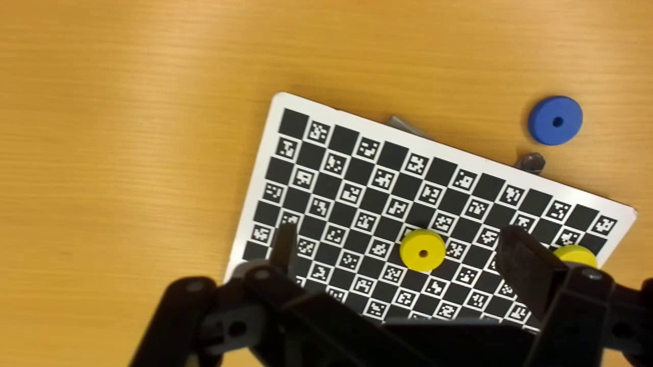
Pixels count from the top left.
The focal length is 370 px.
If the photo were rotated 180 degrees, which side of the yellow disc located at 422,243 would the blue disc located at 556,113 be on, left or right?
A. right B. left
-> B. left
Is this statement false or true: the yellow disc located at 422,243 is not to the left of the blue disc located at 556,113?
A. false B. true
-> A. false
